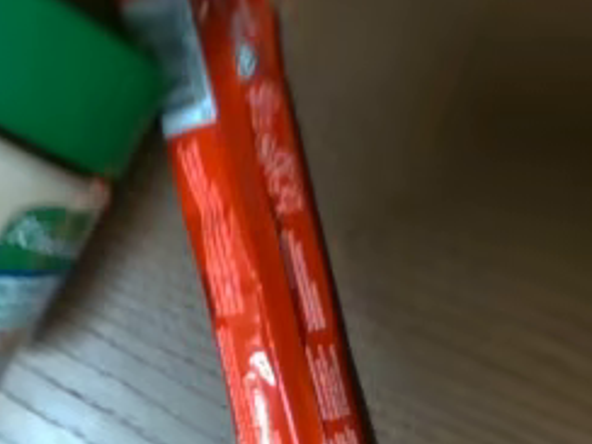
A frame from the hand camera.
estimated depth of the surface at (459,423) = 0.185 m.
the surface at (496,117) to the surface at (66,180) dist = 0.097 m.
the surface at (496,117) range from camera = 0.184 m.
the surface at (289,146) depth = 0.183 m.
the surface at (49,117) distance from lens = 0.131 m.
the surface at (450,1) or the surface at (30,107) in front = The surface at (30,107).
est. distance the surface at (30,107) to the surface at (459,423) = 0.119 m.
the surface at (66,180) z-depth = 0.138 m.
